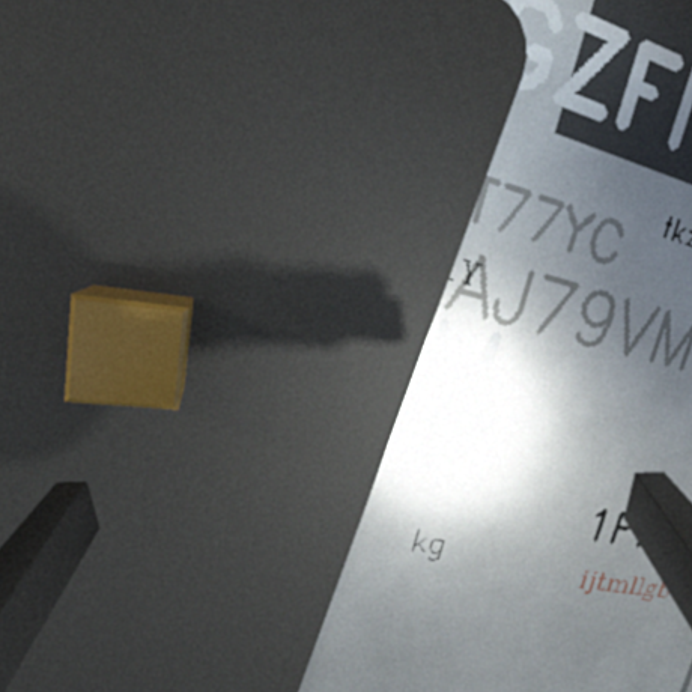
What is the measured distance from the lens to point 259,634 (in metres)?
0.175

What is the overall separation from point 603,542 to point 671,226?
110 millimetres

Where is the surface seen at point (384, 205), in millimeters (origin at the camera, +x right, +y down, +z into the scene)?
(11, -39, 158)

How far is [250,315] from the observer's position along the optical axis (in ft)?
0.512

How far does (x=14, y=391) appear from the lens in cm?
14.8

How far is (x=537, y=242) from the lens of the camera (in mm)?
171

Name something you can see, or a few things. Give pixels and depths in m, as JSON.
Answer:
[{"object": "cube", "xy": [127, 348], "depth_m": 0.128}]

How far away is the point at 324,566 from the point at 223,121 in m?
0.129

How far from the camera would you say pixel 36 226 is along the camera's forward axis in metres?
0.142

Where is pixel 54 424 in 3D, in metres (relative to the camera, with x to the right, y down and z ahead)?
(-0.075, 0.020, 0.151)

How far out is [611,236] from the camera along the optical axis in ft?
0.575

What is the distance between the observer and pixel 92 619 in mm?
163

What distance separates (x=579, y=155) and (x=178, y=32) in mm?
115

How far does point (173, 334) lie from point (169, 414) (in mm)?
35

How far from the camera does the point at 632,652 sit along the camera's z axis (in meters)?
0.210
